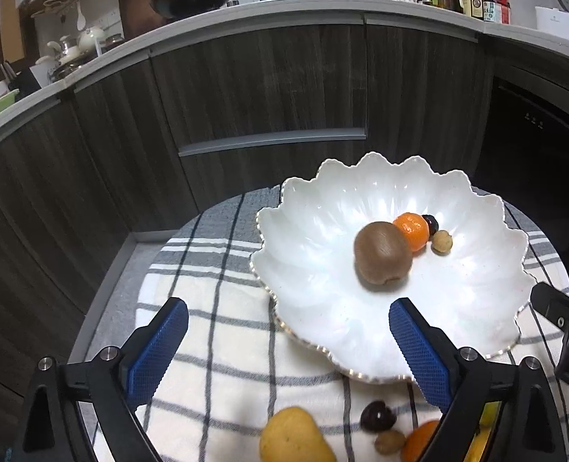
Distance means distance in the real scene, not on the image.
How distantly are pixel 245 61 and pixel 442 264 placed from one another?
2.107 feet

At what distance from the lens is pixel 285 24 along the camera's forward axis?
1.633 ft

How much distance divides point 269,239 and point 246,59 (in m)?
0.560

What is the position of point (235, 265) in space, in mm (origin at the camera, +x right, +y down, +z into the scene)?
(-58, 41, 303)

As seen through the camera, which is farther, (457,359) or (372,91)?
(372,91)

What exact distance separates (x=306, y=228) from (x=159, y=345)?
23.3 centimetres

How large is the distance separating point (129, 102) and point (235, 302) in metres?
0.736

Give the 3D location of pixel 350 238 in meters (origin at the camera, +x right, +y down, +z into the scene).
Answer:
(0.079, 0.009, 0.305)

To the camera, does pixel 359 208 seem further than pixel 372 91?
No

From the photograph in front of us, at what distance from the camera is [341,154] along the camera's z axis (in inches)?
29.33

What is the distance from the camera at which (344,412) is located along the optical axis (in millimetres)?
169

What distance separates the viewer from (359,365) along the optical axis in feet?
0.541

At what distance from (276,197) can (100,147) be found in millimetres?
772

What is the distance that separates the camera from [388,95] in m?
0.608

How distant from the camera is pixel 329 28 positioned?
50.0cm

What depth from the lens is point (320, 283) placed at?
0.262 m

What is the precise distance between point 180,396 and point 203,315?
3.58 inches

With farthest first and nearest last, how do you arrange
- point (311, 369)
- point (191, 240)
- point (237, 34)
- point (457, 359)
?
point (237, 34) → point (191, 240) → point (311, 369) → point (457, 359)

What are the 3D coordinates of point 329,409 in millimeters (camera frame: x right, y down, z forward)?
(36, 145, 172)

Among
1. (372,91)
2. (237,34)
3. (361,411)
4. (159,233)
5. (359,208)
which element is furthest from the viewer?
(159,233)

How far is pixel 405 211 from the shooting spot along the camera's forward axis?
0.315 metres

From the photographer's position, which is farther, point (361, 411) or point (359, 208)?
point (359, 208)

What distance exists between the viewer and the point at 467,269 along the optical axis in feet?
0.786
